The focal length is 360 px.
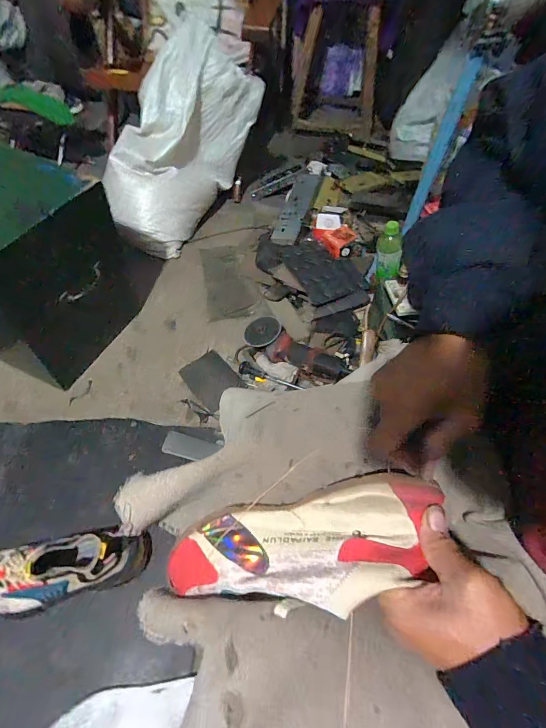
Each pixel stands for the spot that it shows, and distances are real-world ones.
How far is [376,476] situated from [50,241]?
1047 millimetres

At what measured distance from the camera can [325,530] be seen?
0.292 metres

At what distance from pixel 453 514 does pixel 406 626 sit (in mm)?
188

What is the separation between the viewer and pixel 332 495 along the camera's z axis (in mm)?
301

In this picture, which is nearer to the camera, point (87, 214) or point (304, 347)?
point (304, 347)

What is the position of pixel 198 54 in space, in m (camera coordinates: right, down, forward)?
(-0.197, -0.819, 0.961)

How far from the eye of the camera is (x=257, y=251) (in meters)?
1.114

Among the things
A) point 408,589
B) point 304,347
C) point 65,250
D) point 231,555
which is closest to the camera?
point 408,589

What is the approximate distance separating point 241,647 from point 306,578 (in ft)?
0.204

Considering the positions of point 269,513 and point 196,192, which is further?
point 196,192

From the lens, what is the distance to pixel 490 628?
0.213 meters

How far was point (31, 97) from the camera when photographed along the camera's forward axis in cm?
119.6

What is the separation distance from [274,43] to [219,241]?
2.402ft

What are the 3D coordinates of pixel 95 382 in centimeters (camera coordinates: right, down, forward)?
(-41.4, 4.3, 84.8)

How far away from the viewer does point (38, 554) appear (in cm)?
53.7

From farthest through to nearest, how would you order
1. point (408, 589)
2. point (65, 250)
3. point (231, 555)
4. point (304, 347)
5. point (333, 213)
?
point (333, 213), point (65, 250), point (304, 347), point (231, 555), point (408, 589)

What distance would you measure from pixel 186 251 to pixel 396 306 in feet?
2.298

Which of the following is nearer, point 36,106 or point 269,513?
point 269,513

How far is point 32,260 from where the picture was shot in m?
0.949

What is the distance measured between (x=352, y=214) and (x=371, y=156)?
0.461m

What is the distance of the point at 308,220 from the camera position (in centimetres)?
115.1

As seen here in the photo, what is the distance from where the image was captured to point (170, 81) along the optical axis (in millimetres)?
985

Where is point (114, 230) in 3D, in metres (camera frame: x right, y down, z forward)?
(-0.455, -0.385, 1.045)
